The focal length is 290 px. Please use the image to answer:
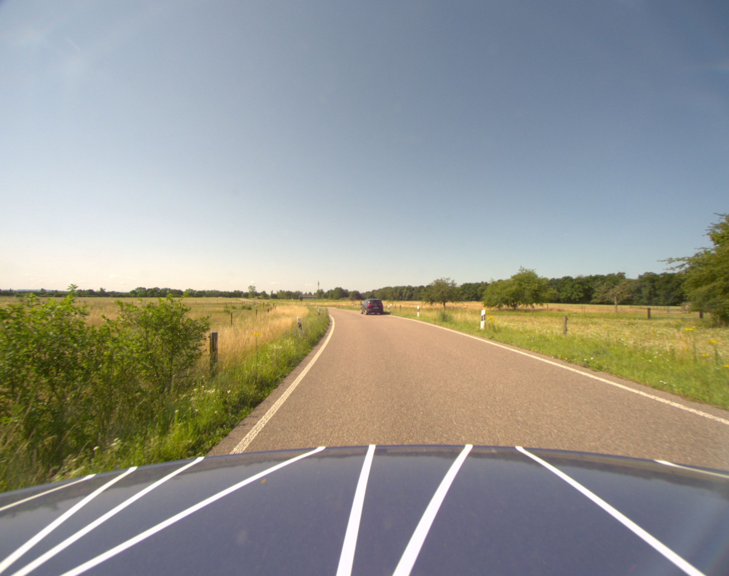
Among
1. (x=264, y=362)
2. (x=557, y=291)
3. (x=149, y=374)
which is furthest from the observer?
(x=557, y=291)

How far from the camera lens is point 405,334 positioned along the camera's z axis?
1288cm

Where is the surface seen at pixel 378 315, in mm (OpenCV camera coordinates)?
(1612, 2758, 28669)

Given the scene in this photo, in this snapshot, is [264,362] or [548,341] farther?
[548,341]

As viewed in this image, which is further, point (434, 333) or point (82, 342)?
point (434, 333)

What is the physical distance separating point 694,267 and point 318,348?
31674mm

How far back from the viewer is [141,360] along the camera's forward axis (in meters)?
4.80

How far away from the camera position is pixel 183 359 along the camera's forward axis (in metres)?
4.95

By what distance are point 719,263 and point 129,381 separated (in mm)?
33422

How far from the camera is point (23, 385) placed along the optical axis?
3.43m

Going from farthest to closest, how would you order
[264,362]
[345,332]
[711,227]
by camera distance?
[711,227]
[345,332]
[264,362]

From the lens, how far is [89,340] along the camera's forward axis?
353 centimetres

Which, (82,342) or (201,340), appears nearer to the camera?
(82,342)

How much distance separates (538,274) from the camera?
47.3 meters

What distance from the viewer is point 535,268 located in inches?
1892

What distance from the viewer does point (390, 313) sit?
93.7 feet

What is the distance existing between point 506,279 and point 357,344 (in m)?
47.7

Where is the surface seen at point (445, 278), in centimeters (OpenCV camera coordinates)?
(1744, -207, 6030)

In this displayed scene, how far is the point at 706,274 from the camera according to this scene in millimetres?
21281

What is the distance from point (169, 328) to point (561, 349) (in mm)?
9330

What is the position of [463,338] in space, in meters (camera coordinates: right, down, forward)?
(3.90, 1.97, 10.92)

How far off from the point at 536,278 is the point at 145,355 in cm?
5551

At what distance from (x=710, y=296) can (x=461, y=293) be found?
3643 centimetres
